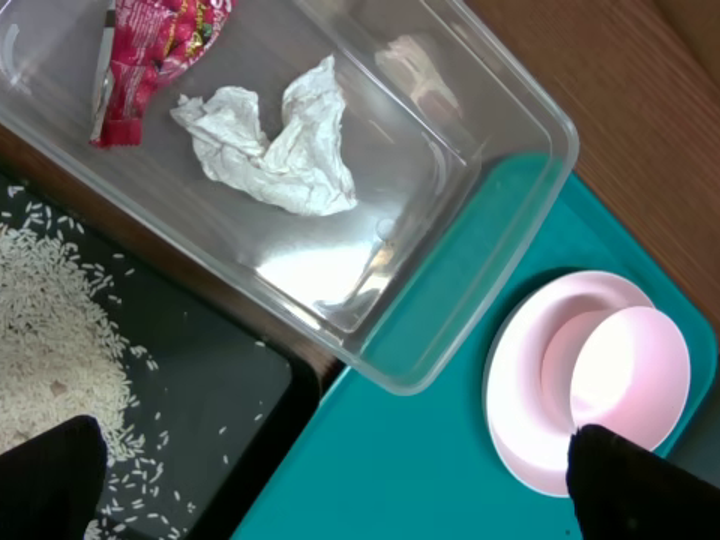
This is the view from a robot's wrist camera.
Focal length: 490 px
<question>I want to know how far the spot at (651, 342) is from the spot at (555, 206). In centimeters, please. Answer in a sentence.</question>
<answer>As the crow flies, the spot at (651, 342) to the spot at (555, 206) is 13.9 centimetres.</answer>
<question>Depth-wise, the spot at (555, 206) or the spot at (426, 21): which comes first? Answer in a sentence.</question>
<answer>In the depth comparison of the spot at (555, 206) and the spot at (426, 21), the closer one is the spot at (426, 21).</answer>
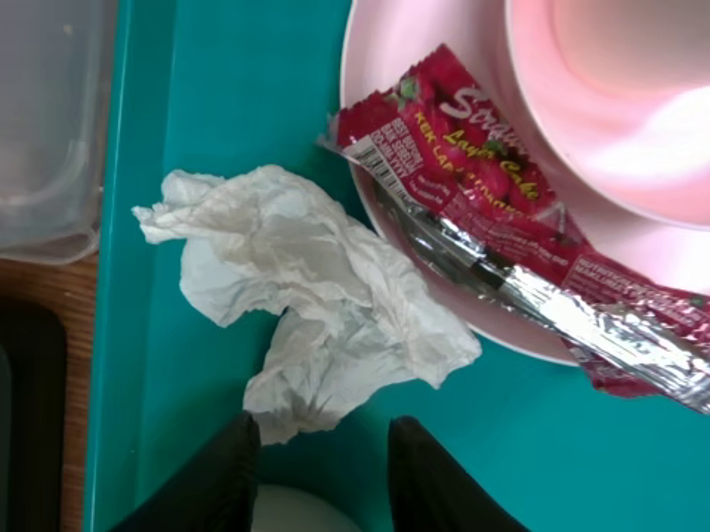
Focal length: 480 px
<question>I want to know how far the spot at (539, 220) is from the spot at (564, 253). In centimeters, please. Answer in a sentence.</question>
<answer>As the crow flies, the spot at (539, 220) to the spot at (564, 253) is 1.7 centimetres.</answer>
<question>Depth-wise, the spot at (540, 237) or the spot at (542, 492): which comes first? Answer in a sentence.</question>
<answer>In the depth comparison of the spot at (540, 237) and the spot at (542, 492), the closer one is the spot at (540, 237).</answer>
